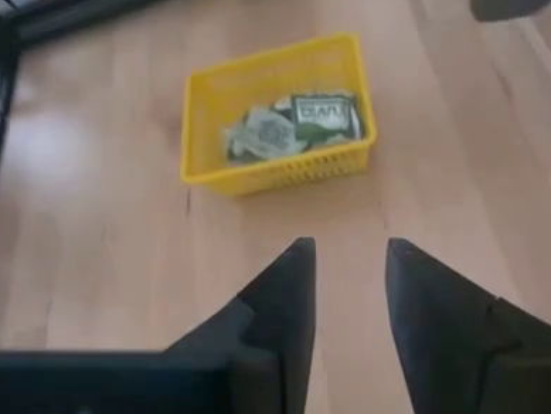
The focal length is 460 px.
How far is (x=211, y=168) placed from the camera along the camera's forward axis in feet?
1.296

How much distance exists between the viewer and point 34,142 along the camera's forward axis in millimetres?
528

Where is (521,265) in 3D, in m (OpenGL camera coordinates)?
(0.171, -0.041, -0.307)

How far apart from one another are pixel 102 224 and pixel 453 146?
12.80 inches

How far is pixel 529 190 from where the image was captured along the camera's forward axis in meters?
0.326

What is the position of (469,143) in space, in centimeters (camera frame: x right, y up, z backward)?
(15.7, 5.1, -35.7)

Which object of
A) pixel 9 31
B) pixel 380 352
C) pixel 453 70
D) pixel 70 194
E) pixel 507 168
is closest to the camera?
pixel 380 352

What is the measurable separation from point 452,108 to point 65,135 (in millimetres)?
406

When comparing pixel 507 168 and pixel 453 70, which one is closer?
pixel 507 168

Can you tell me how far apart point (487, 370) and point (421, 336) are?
23 mm

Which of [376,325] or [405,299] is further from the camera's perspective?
[376,325]

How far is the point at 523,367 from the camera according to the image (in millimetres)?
54

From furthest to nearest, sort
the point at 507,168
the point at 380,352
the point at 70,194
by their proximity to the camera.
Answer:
the point at 70,194
the point at 507,168
the point at 380,352

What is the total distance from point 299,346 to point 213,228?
31.7 cm

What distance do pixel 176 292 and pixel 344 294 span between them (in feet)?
0.463

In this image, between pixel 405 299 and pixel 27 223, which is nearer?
pixel 405 299

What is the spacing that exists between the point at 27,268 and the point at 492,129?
1.434 feet

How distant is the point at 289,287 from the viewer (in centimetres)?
8.0

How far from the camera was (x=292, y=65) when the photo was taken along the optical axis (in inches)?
15.51

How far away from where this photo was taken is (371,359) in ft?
1.029

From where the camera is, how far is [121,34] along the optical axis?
563 millimetres

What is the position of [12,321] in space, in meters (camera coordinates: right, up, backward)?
(-0.237, -0.103, -0.427)

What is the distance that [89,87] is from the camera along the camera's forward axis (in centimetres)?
53.9
